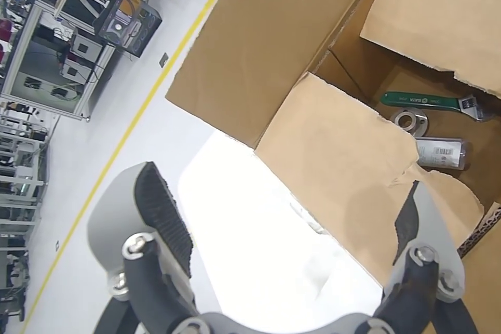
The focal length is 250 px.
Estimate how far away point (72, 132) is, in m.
3.220
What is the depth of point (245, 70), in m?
0.285
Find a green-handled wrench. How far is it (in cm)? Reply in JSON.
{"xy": [467, 105], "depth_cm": 31.2}
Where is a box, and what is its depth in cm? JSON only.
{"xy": [280, 69], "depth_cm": 29.3}
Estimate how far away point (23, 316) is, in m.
3.323
